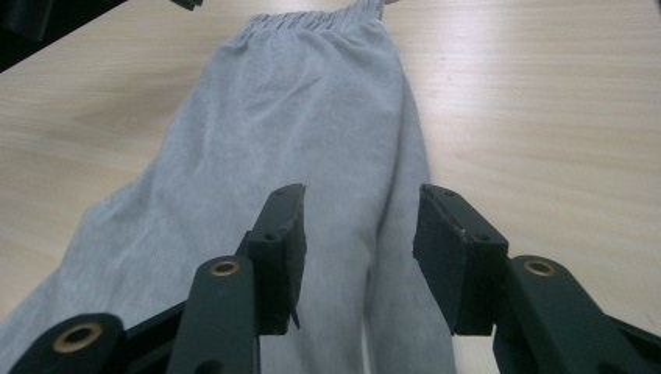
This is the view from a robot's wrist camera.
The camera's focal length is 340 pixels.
What's the depth of the surface at (432, 22) in this frame (cm)? Number only.
35.0
Measure the surface at (393, 217) to the surface at (572, 44), straight line. In cm, please. Number only.
22.7
Quick sanity check: the surface at (572, 44) more than 18 centimeters out from the camera?
Yes
